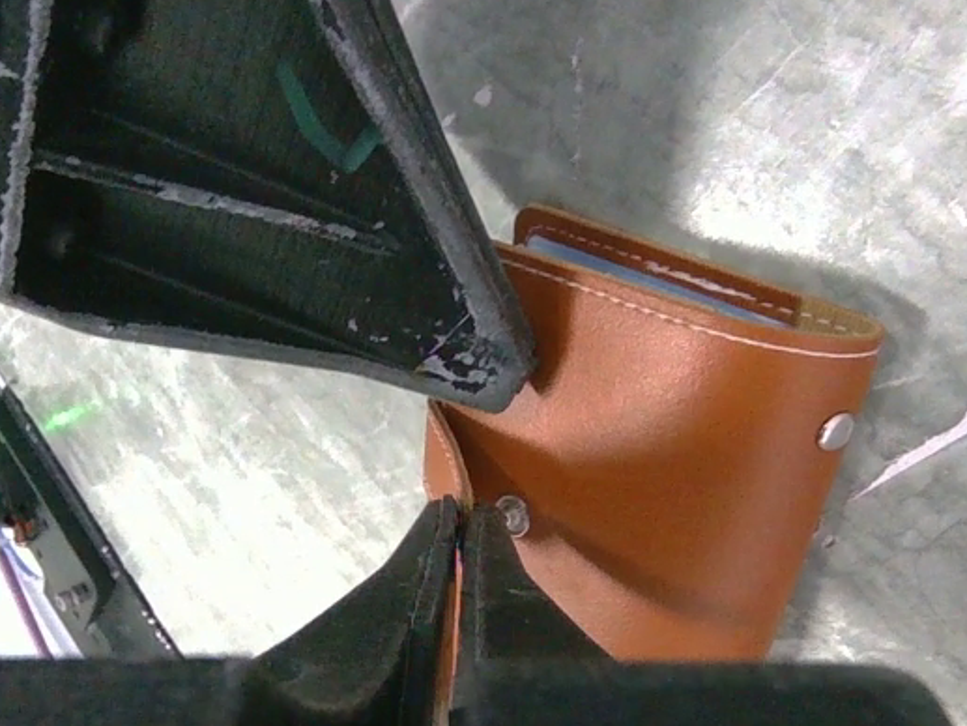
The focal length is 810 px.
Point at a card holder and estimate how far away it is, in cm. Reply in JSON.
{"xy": [679, 478], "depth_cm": 13.5}
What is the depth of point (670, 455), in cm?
13.5
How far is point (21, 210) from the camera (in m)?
0.102
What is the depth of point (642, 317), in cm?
13.1
